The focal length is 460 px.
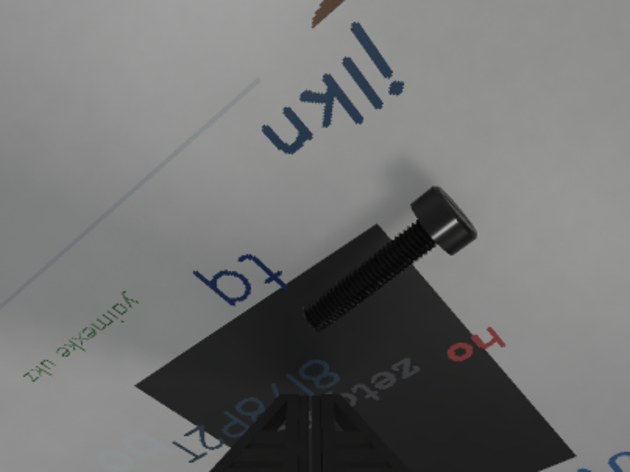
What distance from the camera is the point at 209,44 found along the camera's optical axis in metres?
0.07

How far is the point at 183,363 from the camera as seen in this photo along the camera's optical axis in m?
0.10

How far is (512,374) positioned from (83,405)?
10.3 cm

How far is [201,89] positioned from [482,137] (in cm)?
4.6

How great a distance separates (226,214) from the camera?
0.08 metres

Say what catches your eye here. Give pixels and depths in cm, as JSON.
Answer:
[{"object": "bolt", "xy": [396, 256], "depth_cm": 8.0}]

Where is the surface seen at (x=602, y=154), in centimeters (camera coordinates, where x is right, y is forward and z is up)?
(4.9, 8.0, 1.4)

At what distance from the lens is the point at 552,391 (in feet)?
0.37

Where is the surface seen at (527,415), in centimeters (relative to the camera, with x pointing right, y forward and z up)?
(5.4, 11.7, -4.5)

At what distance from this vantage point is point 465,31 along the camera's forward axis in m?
0.07

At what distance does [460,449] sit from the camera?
0.408 ft

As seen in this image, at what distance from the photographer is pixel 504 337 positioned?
0.10 meters

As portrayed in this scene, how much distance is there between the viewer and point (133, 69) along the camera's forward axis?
2.73 inches
